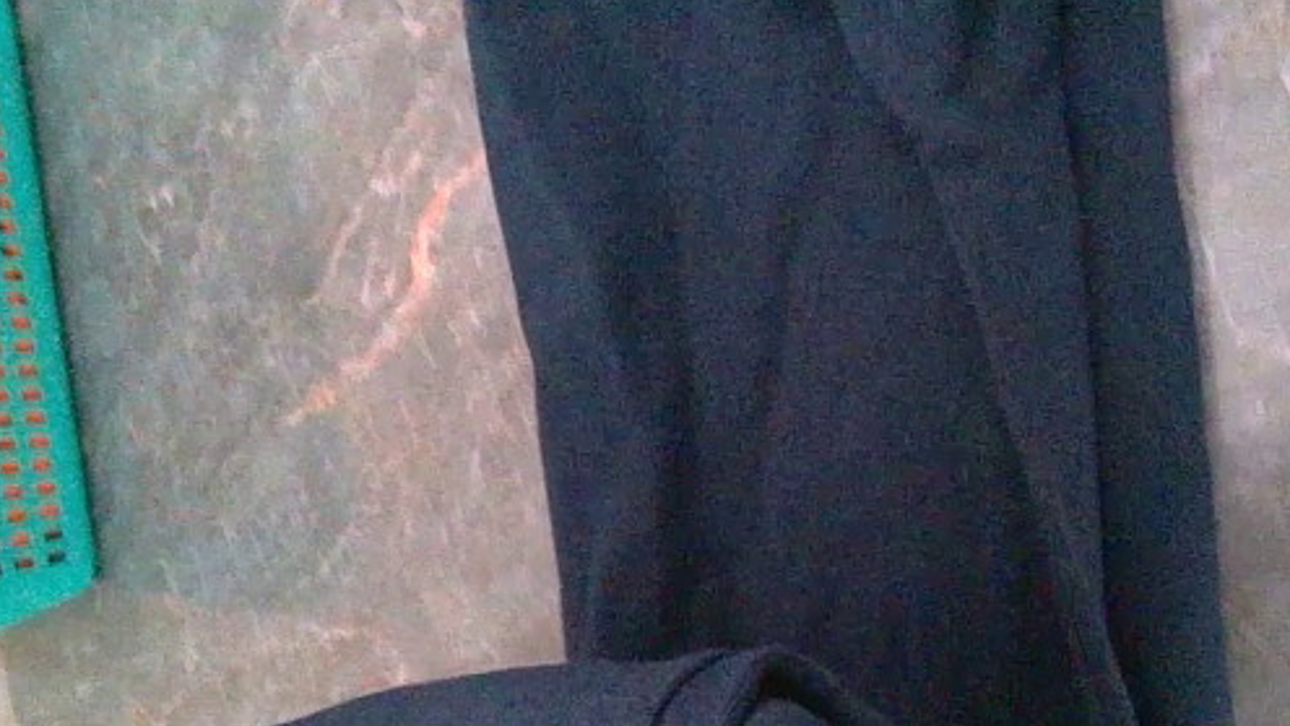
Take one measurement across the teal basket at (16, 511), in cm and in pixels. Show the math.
True size ≈ 25.2 cm
Opposite edges: (19, 55), (19, 620)
Apparent size = 620 - 55 = 565 px
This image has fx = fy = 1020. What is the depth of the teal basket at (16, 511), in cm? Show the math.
Depth = focal length * true size / apparent size = 1020 * 25.2 / 565 = 45.5 cm
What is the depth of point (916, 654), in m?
0.21
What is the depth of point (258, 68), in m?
0.35
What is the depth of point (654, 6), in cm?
23.2
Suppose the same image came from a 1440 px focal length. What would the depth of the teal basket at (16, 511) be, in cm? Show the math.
Depth = focal length * true size / apparent size = 1440 * 25.2 / 565 = 64.2 cm
